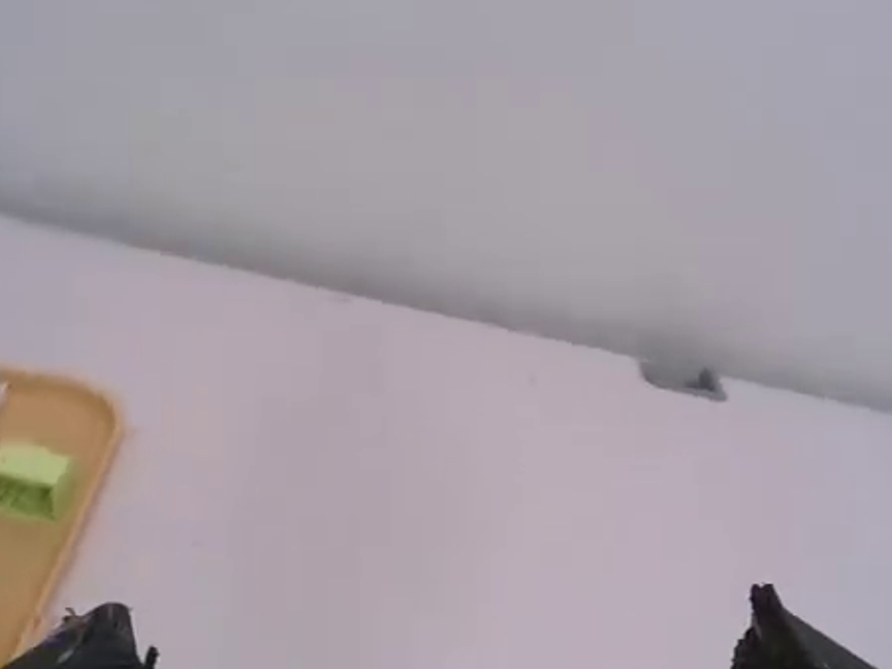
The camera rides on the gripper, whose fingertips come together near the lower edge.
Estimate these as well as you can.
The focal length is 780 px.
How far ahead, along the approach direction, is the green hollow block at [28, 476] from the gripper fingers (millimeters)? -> 216 mm
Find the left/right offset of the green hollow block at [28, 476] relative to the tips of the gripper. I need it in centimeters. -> left 18.0 cm
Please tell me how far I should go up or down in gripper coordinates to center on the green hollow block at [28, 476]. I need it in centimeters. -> down 12.1 cm
